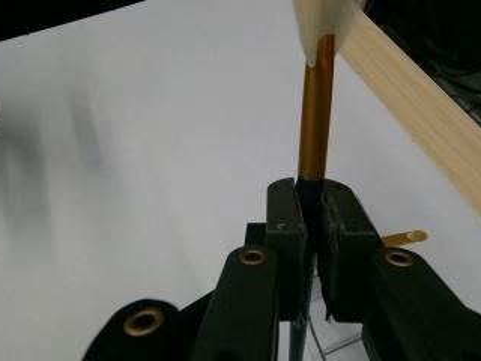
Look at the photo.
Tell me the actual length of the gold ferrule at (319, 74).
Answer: ~3.7 centimetres.
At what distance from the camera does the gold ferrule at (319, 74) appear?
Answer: ~8.2 centimetres.
